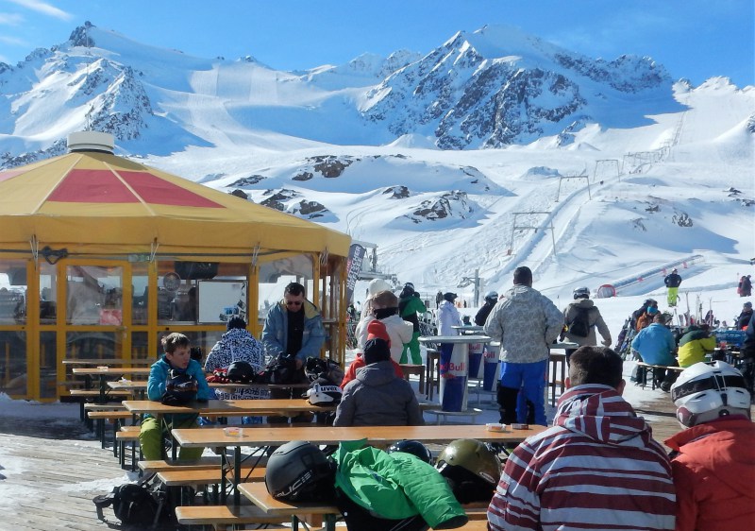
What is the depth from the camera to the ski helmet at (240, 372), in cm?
680.9
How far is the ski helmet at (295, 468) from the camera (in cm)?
329.5
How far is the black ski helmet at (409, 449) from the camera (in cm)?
373.2
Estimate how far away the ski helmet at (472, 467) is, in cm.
360.9
